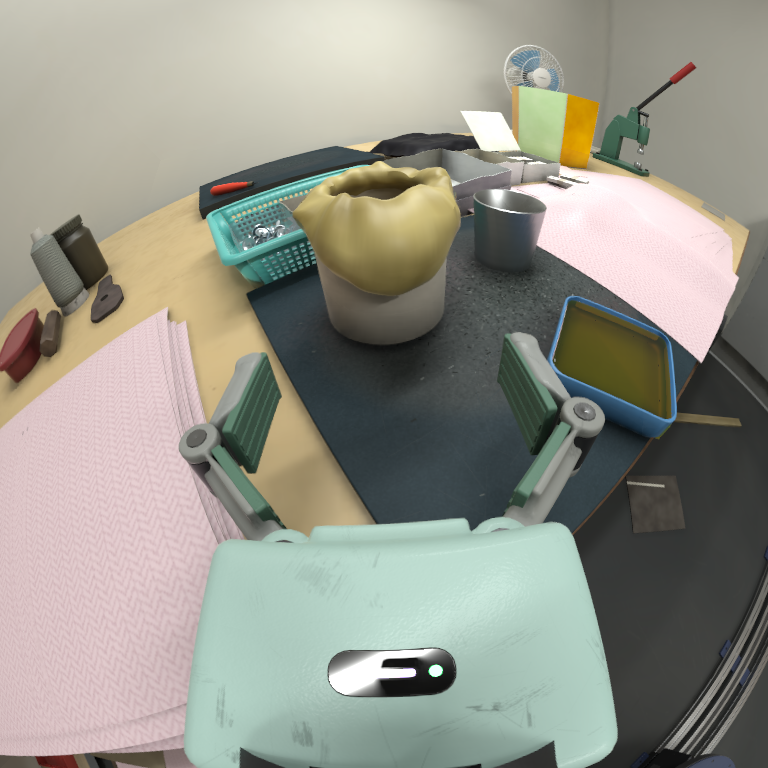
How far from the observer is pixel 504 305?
241 mm

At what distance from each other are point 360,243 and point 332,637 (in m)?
0.145

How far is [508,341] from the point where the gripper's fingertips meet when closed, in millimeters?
50

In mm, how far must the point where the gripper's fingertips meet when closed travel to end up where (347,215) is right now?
75

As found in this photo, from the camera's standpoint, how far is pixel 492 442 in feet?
0.549

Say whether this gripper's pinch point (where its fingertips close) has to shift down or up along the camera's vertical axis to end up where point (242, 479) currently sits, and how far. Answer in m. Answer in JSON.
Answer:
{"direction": "down", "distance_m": 0.034}

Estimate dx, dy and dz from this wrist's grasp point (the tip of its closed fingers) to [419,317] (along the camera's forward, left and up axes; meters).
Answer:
(0.068, -0.021, 0.034)

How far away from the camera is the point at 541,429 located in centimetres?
9.9

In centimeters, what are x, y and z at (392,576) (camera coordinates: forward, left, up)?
(4.8, -0.1, -3.2)

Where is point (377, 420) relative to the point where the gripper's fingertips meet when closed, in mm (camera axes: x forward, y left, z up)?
(46, 5, -28)

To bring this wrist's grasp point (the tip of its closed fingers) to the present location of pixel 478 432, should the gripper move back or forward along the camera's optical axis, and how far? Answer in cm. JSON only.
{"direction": "forward", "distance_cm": 3.6}

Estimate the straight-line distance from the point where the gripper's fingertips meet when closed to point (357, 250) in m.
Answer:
0.055

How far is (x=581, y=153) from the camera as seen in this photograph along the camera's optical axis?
1.959 ft

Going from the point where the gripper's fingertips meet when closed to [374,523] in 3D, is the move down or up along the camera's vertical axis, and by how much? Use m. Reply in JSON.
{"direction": "down", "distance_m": 0.077}

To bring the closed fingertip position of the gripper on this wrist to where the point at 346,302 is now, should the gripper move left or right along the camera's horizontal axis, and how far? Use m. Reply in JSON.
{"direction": "left", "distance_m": 0.024}

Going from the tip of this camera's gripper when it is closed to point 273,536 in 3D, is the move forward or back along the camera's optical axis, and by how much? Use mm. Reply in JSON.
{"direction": "back", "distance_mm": 68}

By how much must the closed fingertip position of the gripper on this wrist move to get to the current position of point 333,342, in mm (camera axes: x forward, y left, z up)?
(90, 36, 21)

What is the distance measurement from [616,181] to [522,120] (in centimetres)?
27.5

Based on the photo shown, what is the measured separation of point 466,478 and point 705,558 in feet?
4.047

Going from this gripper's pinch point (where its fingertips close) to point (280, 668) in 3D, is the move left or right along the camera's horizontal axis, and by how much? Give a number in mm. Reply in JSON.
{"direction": "left", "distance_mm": 17}
